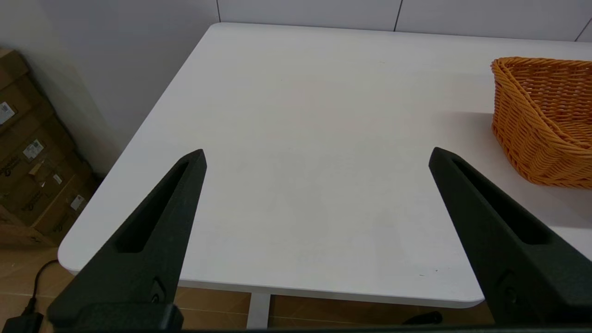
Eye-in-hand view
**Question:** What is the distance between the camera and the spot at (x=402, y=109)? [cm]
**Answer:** approximately 46.6 cm

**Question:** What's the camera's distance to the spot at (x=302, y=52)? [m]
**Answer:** approximately 0.582 m

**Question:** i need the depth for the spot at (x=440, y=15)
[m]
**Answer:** approximately 0.645 m

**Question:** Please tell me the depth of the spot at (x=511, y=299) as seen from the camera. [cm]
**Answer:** approximately 7.7 cm

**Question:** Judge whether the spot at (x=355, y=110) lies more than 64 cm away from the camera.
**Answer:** no

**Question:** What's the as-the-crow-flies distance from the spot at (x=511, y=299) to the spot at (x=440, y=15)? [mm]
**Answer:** approximately 725 mm

